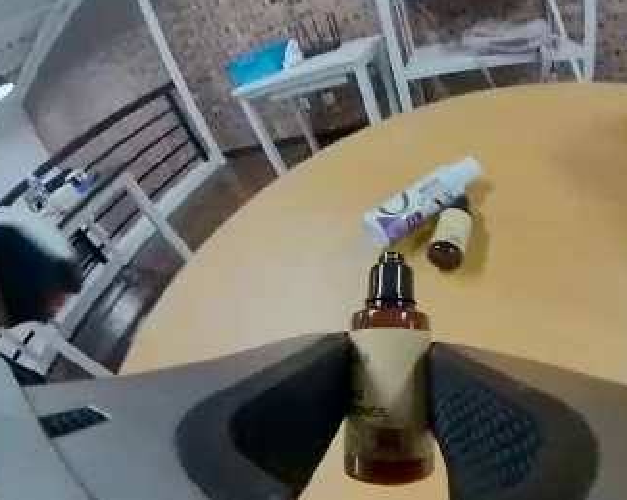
> Distance, the dropper bottle at column 389, row 377 to the spot at column 260, row 24? I need it in centimeters. Just the number.
259.6
> Measure the spot at column 150, row 95 to the spot at column 166, row 47, straight line. I need it in centimeters. Just the number.
47.1
> Would the spot at column 189, row 91 be farther from the viewpoint than the dropper bottle at column 389, row 377? Write 1 for yes and 0 for no.
1
> So how far away from us is the spot at column 166, row 47 in this picture? I need it in centimeters. Just the number.
229.2
> If I'm looking through this camera, how far away is the spot at column 283, row 318? I need it in centimeters. Just the number.
28.5
> In three-dimensional space, how far apart are the spot at column 283, row 318 and the spot at column 376, row 325? I need it in centimeters. Just the number.
19.0
> I want to know how far the spot at column 189, row 91 is from the spot at column 420, row 208. I need it in centimeters. Just the number.
316.0
